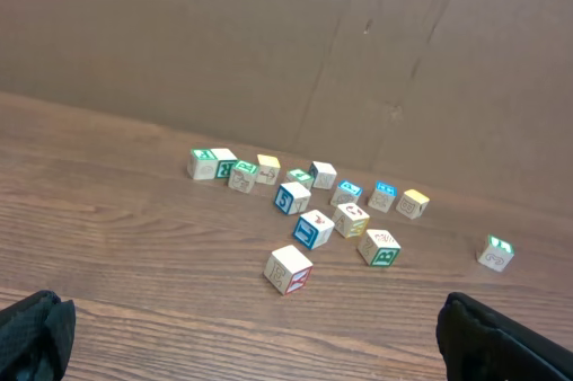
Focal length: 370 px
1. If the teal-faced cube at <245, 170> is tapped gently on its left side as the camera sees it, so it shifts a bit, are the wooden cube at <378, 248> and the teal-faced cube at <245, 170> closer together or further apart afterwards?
closer together
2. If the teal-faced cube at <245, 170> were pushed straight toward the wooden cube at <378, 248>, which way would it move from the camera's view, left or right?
right
